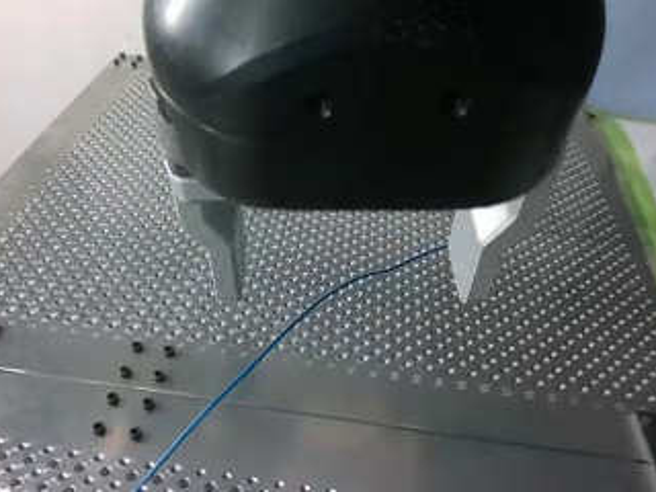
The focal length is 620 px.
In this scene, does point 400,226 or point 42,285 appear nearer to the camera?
point 42,285

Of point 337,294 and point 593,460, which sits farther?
point 337,294

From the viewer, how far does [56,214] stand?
0.713 m

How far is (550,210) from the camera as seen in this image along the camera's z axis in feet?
2.684

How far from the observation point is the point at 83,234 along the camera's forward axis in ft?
2.254

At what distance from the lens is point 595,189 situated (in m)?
0.866

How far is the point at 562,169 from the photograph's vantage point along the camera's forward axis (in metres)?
0.903

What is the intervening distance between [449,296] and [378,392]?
160 mm

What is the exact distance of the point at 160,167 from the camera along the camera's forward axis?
81.7 cm

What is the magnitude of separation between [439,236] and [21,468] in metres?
0.498

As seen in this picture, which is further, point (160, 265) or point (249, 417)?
point (160, 265)

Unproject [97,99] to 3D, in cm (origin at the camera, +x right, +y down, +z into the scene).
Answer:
(-35.5, -22.6, 95.6)

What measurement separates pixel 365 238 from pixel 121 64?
1.980 ft

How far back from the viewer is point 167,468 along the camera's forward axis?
0.468 metres

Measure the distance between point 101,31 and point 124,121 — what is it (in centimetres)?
77.5

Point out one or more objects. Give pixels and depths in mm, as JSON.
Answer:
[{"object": "perforated table", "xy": [33, 255], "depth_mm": 652}]

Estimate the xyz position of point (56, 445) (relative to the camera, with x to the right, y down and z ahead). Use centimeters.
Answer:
(-21.1, 15.5, 47.4)

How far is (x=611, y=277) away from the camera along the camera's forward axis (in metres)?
0.714
